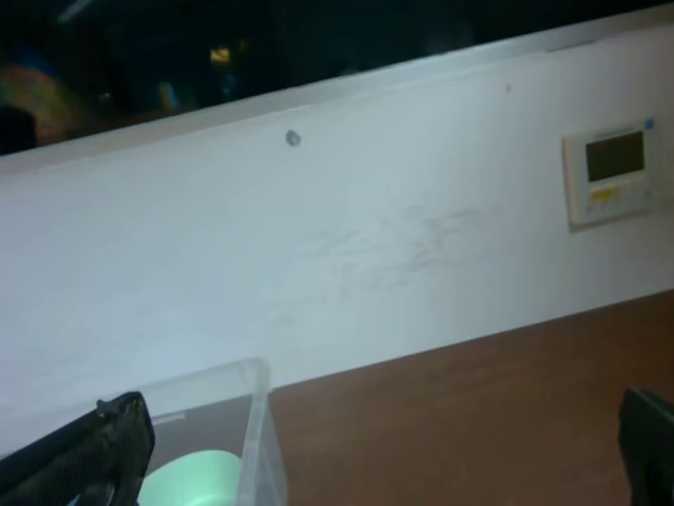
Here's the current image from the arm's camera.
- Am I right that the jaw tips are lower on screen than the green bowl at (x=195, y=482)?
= no
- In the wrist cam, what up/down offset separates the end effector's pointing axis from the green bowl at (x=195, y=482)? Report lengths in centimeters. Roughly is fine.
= down: 31
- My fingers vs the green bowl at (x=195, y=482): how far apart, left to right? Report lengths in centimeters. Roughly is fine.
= left: 17
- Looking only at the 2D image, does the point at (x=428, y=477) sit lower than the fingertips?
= yes
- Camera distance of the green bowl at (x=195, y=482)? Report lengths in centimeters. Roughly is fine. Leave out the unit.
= 44
